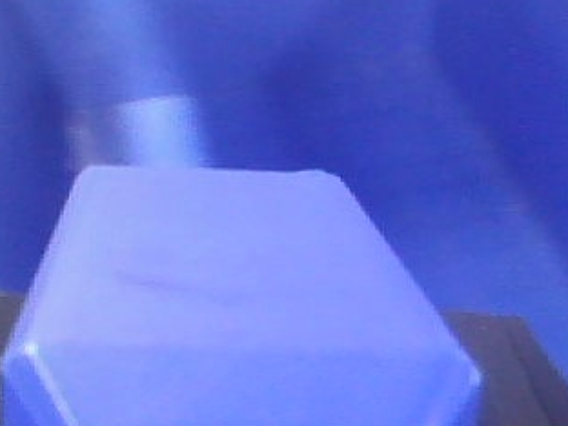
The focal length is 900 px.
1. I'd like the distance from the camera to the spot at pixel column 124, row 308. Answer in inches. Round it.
The depth is 3in.
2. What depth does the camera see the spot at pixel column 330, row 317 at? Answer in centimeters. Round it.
The depth is 9cm.
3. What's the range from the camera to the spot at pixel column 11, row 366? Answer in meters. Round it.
I'd estimate 0.07m.
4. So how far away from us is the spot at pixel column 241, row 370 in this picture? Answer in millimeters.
About 77mm.
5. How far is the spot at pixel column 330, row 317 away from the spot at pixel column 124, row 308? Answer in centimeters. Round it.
It's about 2cm.
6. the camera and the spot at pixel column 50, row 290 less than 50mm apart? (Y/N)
N.
